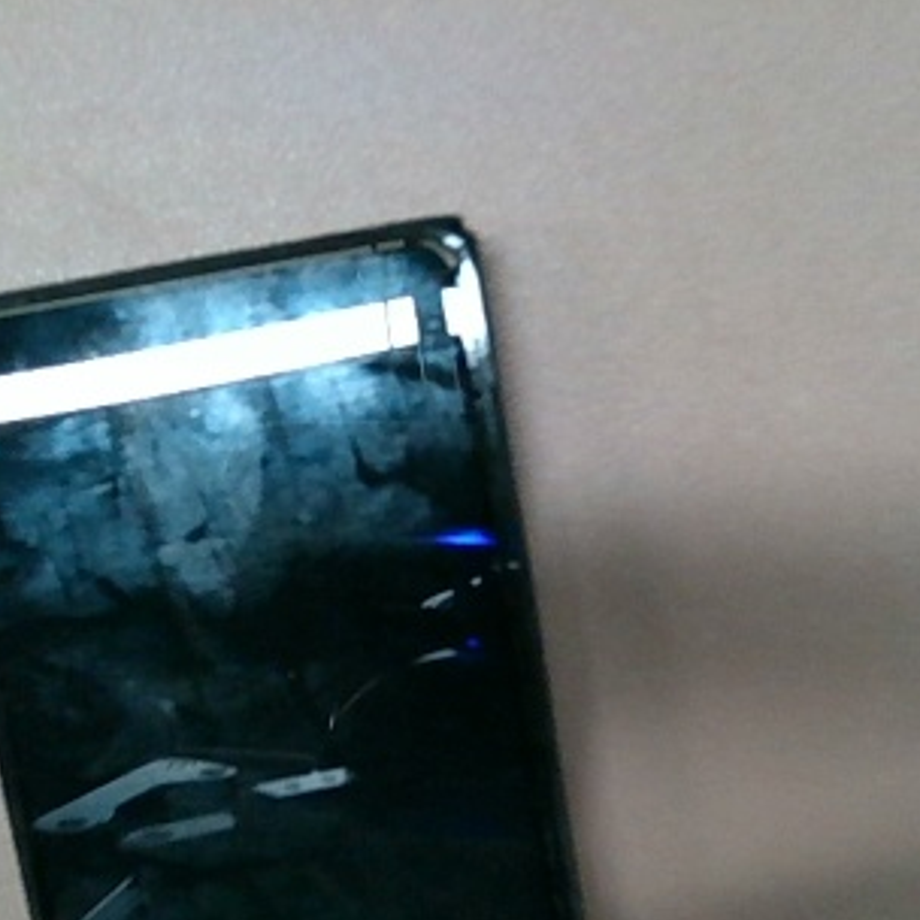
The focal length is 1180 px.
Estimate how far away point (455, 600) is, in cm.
14.8
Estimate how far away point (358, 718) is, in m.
0.150
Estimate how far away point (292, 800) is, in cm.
15.1
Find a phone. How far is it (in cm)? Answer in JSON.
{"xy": [225, 470], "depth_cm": 14.6}
